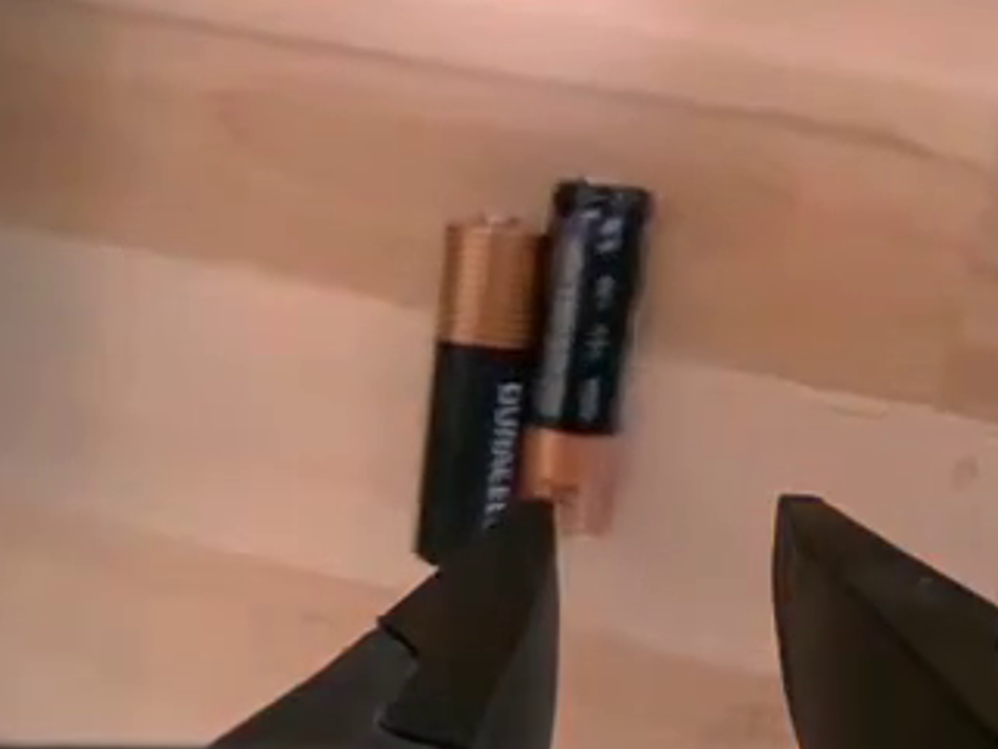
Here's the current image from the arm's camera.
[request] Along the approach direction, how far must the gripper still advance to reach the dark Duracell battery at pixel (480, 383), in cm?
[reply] 3.2 cm
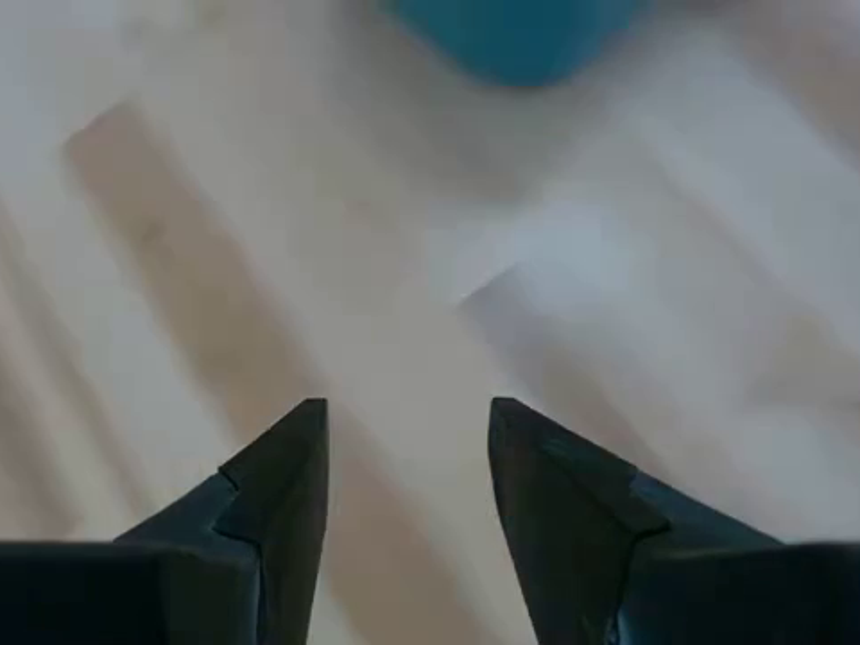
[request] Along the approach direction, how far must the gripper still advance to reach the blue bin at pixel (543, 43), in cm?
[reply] 12.0 cm
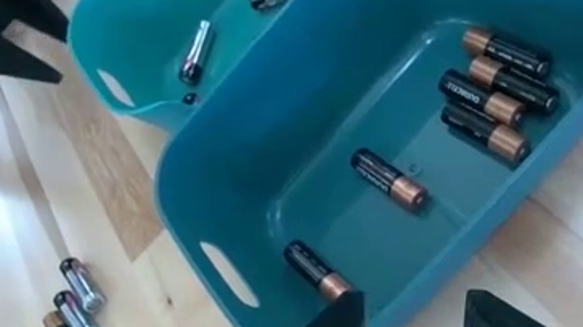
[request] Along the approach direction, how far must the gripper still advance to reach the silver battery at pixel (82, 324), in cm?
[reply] 21.1 cm
